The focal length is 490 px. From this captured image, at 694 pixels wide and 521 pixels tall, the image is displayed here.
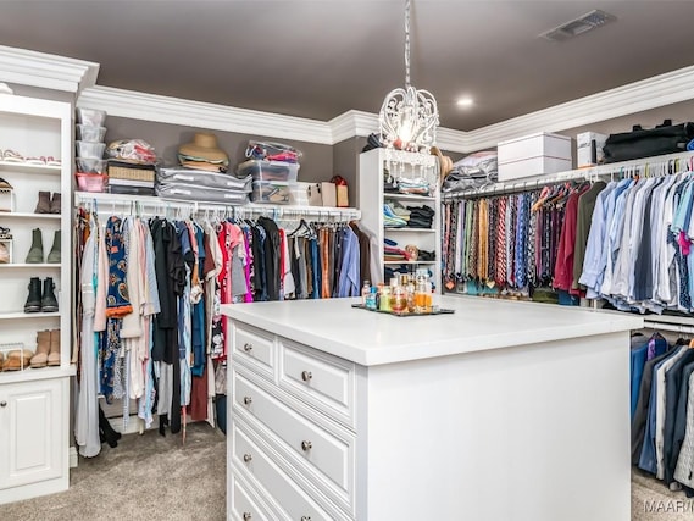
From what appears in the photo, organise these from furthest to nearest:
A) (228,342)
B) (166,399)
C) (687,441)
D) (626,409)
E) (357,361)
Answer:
(166,399) > (687,441) > (228,342) > (626,409) > (357,361)

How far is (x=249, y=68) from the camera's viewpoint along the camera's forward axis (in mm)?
3117

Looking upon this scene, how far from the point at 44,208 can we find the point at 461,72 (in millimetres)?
2688

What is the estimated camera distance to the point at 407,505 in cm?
129

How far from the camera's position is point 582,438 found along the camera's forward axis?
1.64 meters

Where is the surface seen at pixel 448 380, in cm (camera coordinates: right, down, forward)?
(27, 32, 135)

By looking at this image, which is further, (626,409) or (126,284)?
(126,284)

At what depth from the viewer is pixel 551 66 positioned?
10.3 feet

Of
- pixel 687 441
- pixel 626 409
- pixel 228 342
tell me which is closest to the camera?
pixel 626 409

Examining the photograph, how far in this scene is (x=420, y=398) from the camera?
1.31 metres

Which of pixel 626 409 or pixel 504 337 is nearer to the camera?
pixel 504 337

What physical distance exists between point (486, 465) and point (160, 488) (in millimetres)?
2031

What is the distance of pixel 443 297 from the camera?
104 inches

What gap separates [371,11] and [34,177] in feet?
7.36

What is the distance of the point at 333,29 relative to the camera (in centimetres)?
261

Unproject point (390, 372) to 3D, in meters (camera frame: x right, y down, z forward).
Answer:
(0.11, 0.29, 1.26)

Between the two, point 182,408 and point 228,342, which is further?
point 182,408

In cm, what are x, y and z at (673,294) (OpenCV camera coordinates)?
(183, 19, 282)

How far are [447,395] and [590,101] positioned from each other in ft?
10.7

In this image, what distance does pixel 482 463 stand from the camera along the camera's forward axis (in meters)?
1.41

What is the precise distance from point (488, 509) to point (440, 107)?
3.24m

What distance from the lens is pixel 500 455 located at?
1.45 metres

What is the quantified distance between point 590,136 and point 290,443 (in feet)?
10.1
